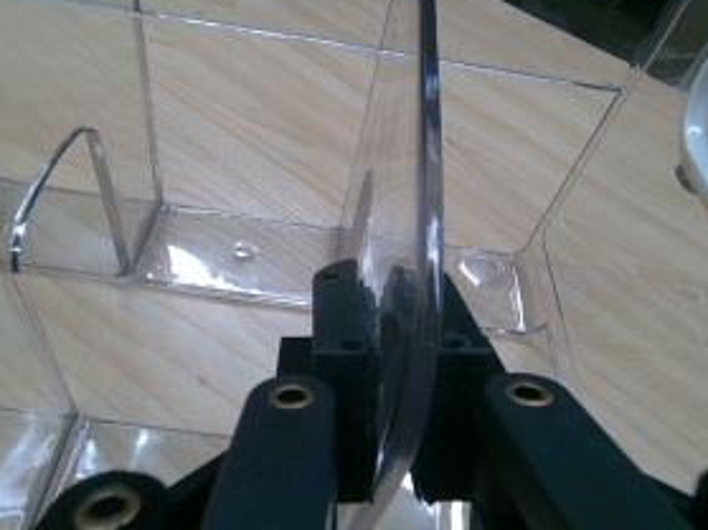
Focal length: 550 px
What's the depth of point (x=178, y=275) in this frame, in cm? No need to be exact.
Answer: 21 centimetres
